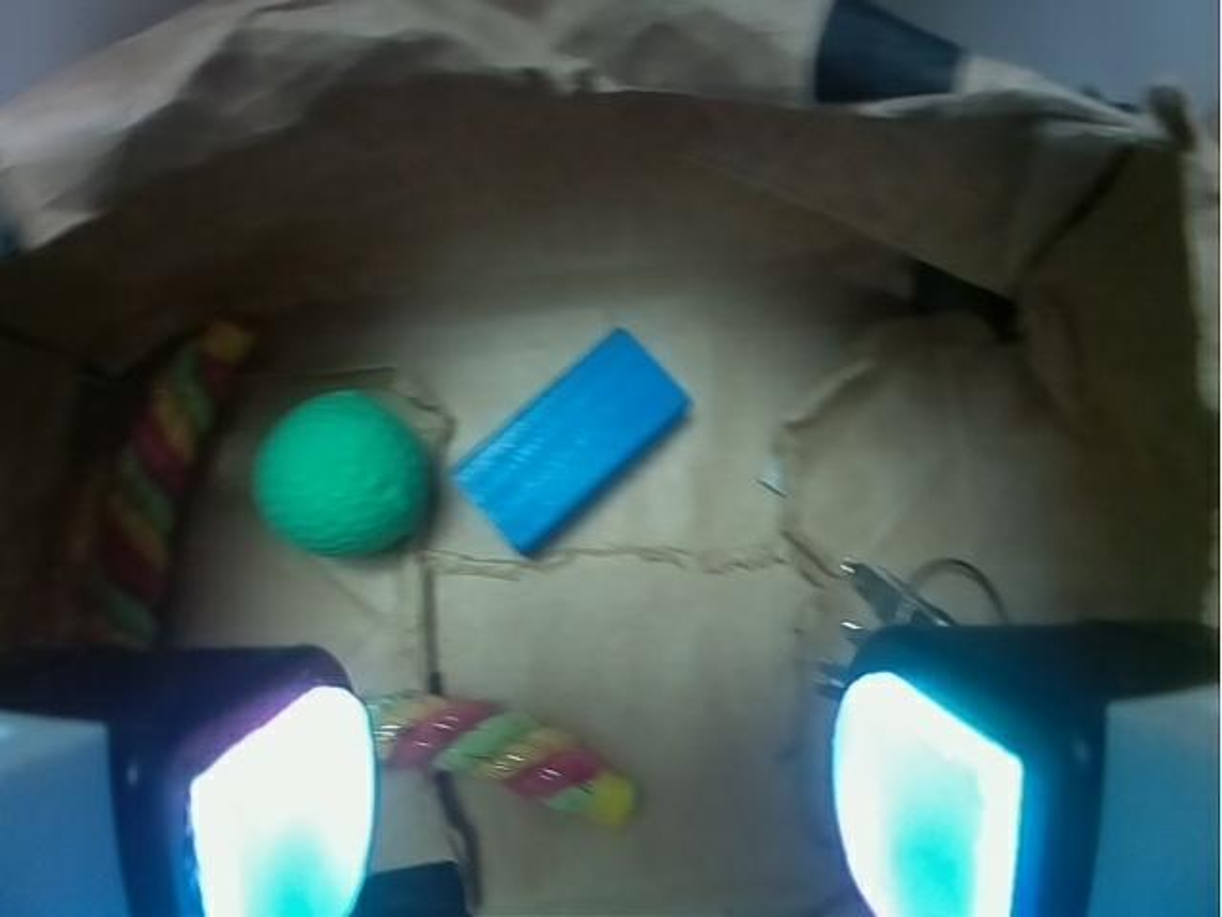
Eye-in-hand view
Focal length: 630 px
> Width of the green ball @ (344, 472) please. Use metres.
0.043 m.
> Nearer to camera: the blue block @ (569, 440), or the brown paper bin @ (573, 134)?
The brown paper bin.
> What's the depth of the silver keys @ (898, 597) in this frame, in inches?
6.8 in.
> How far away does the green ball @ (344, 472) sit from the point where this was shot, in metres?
0.143 m.
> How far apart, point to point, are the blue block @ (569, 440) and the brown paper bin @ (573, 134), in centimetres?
7.4 cm.
